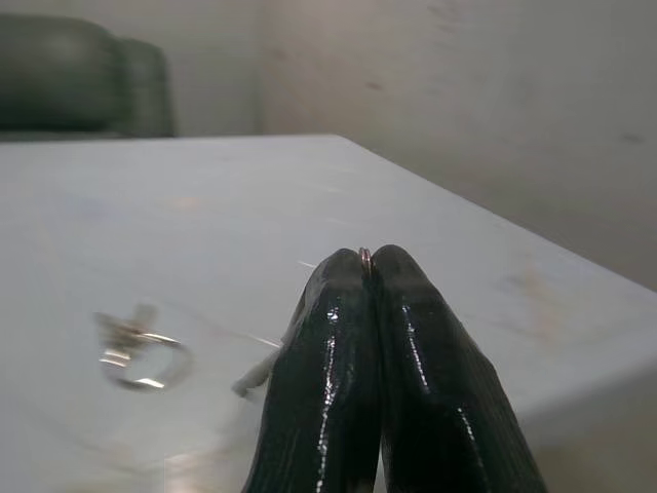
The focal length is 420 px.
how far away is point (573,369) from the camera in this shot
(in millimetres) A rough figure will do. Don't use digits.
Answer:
Two hundred fifty-nine millimetres
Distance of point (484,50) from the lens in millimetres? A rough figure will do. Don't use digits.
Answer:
Seven hundred seventy-five millimetres
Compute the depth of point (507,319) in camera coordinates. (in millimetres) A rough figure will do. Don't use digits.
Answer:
Three hundred three millimetres
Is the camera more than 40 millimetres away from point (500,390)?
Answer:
Yes
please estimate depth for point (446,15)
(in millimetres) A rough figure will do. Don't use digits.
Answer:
Seven hundred ninety-four millimetres
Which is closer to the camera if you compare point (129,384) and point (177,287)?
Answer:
Point (129,384)
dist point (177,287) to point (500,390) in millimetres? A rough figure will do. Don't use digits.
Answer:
Two hundred eighty-eight millimetres
